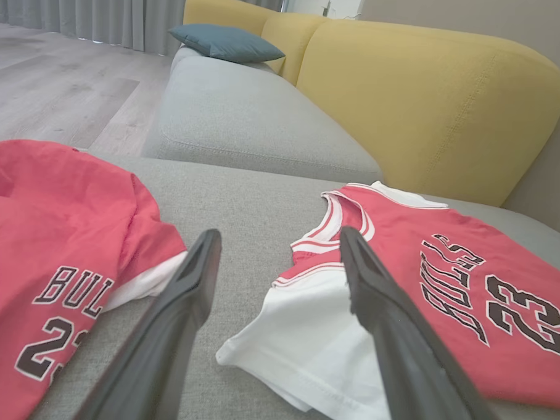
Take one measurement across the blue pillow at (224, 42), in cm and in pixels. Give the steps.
Real span ≈ 65.2 cm
Opposite edges: (169, 30), (284, 56)
Apparent span = √((284 − 169)² + (56 − 30)²) = 118 px
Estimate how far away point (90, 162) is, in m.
0.265
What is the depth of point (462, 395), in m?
0.053
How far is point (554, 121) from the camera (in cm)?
66.7
